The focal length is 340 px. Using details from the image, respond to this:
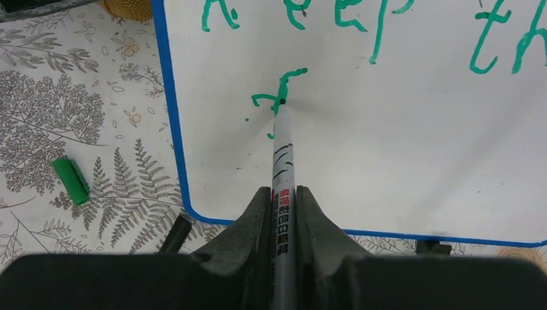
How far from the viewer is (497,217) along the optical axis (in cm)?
25.3

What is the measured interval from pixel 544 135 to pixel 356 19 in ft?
0.477

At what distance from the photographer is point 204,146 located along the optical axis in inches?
8.75

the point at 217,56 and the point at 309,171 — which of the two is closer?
the point at 217,56

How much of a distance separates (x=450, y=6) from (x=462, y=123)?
7.5 cm

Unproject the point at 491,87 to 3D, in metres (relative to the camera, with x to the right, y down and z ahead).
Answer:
(0.121, -0.038, 0.182)

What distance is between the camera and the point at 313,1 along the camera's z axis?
15.7 cm

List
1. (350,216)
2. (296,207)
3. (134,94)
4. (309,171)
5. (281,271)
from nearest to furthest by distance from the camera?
(281,271), (296,207), (309,171), (350,216), (134,94)

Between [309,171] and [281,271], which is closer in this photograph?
[281,271]

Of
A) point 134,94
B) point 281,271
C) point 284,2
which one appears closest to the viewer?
point 281,271

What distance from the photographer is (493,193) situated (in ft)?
0.777

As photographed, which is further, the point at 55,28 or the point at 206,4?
the point at 55,28

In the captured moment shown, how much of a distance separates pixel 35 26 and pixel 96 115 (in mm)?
103

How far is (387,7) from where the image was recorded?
15.6 cm

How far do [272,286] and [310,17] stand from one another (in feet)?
0.405

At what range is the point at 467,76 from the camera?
0.584ft

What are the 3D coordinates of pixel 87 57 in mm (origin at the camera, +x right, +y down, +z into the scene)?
(-168, -88, 309)

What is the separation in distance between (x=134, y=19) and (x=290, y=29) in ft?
0.620

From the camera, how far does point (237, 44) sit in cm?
17.5

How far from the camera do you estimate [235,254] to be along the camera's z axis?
7.6 centimetres

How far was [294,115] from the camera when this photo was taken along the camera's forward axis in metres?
0.199

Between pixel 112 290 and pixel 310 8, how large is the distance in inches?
6.09

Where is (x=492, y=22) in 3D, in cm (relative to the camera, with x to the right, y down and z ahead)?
(10.7, -6.5, 15.9)
